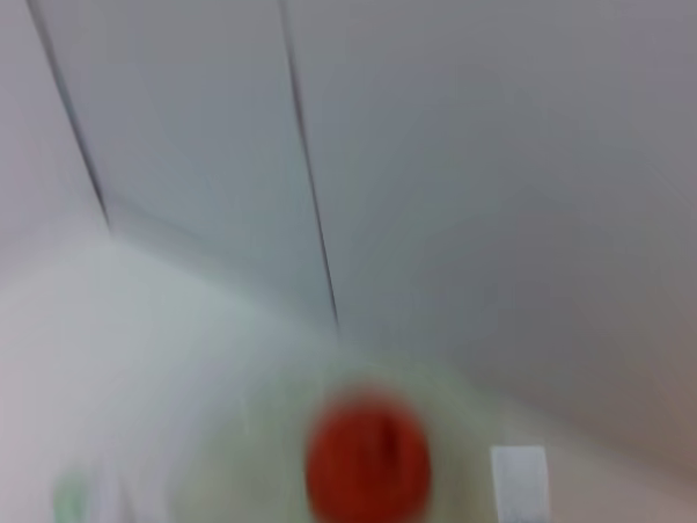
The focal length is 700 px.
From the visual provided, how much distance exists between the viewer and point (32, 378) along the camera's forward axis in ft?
2.285

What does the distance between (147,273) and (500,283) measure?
49.6 centimetres

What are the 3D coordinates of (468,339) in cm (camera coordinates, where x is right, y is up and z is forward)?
(9.0, -5.8, 52.4)

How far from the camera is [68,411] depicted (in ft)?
2.121

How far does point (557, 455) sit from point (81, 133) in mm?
643

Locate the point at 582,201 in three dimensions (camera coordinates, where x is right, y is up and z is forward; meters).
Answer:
(0.135, 0.035, 0.404)

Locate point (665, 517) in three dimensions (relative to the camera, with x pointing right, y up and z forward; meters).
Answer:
(0.205, -0.166, 0.453)

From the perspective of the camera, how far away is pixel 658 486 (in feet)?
1.527

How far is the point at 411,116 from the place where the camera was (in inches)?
18.22

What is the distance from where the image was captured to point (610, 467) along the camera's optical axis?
0.483m

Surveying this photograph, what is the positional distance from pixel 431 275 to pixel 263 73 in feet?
0.671

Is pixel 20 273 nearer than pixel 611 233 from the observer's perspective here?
No

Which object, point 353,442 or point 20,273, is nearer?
point 353,442

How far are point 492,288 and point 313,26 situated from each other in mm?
219

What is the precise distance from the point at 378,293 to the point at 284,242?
0.115 m

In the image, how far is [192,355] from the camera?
0.686 metres

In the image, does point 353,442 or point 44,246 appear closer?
point 353,442

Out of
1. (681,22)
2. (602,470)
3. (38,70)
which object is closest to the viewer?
(681,22)

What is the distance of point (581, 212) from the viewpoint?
16.05 inches

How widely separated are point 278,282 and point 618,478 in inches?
13.70

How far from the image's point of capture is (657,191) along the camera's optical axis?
0.372 metres

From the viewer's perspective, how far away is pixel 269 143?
0.589 meters

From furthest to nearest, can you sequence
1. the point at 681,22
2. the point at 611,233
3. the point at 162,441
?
1. the point at 162,441
2. the point at 611,233
3. the point at 681,22
